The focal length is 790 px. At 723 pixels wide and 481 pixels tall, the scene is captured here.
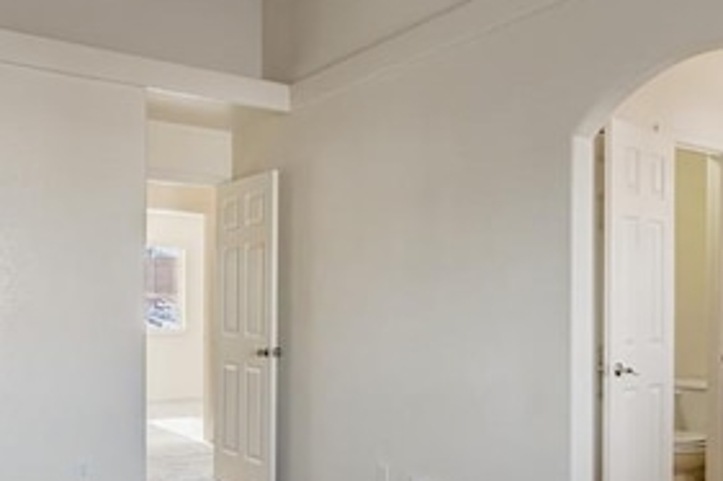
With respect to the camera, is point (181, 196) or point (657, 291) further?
point (181, 196)

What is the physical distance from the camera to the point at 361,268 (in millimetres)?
4434

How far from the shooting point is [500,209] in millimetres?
3598

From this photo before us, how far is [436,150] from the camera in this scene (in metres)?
3.97

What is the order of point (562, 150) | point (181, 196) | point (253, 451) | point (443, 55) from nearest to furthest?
point (562, 150), point (443, 55), point (253, 451), point (181, 196)

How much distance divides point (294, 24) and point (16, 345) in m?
2.66

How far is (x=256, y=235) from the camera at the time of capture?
521 cm

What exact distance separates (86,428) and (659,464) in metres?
3.05

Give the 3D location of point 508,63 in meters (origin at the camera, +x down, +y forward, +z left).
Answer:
(-0.77, 3.61, -0.64)

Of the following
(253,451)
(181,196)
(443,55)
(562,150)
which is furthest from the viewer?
(181,196)

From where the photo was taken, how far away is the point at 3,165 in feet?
13.3

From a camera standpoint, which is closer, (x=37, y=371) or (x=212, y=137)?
(x=37, y=371)

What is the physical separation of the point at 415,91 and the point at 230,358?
7.78 feet

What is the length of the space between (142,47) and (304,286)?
181cm

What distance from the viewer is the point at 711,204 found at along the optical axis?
472 cm

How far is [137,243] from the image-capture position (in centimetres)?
443

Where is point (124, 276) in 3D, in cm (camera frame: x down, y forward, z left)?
(21, 438, 134)

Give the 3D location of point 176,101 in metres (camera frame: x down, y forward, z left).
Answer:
(-0.84, 4.93, 1.15)

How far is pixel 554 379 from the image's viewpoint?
3.29 m

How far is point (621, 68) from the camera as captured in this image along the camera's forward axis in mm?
3149

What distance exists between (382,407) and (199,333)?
5.56m

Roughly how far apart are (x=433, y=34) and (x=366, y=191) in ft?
2.96

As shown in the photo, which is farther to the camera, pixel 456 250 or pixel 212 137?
pixel 212 137
